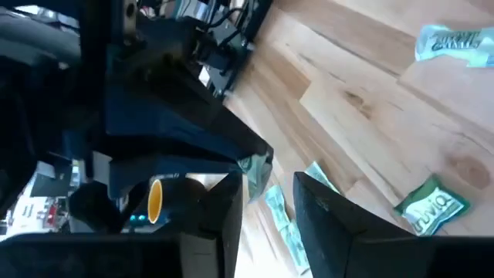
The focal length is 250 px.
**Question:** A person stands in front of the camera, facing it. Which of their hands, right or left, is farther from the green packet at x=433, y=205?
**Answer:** right

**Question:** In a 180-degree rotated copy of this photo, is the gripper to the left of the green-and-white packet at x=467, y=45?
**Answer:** no

